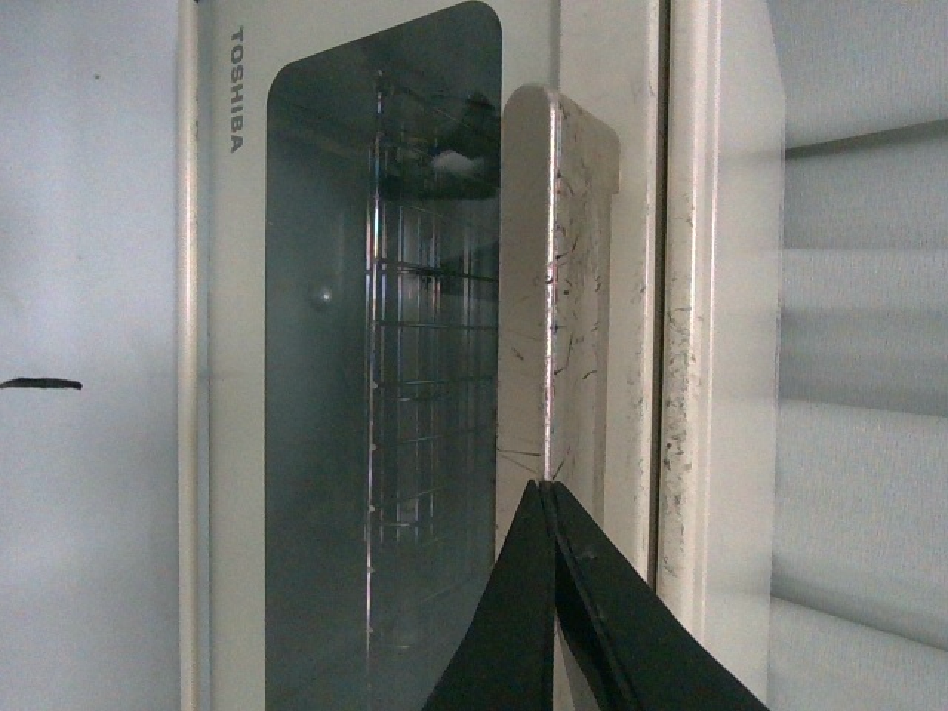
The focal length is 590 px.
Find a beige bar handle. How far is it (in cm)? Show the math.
Position in the image: (569, 267)
Opposite edges: (553, 477), (562, 95)
Span in pixels = √((562 - 553)² + (477 - 95)²) = 382 px
Actual span ≈ 6.3 cm
Distance from the camera = focal length · actual span / span in pixels = 590 · 6.3 / 382 = 9.7 cm
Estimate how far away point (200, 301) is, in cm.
22.3
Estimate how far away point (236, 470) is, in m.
0.209
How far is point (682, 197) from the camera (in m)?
0.110
